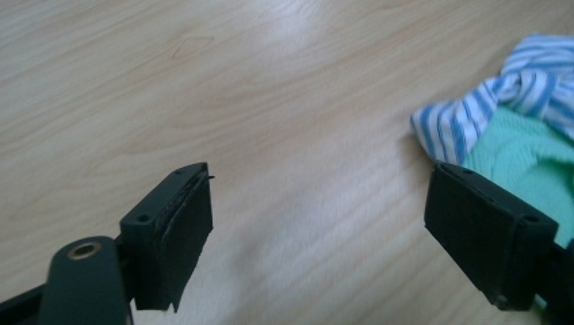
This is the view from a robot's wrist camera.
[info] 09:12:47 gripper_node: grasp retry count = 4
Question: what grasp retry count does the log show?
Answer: 4

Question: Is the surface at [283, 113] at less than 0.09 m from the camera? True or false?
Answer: false

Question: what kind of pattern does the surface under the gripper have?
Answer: light wood grain

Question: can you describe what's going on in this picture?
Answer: two black gripper fingers reach in from the left and right over a light wood-grain surface. on the right there's some bunched-up fabric, part of it green and part of it blue and white. the rest of the surface is mostly bare.

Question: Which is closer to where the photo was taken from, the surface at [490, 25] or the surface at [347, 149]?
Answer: the surface at [347, 149]

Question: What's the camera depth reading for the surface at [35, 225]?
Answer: 0.150 m

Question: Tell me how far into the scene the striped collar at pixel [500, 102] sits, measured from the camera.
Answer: 0.159 m

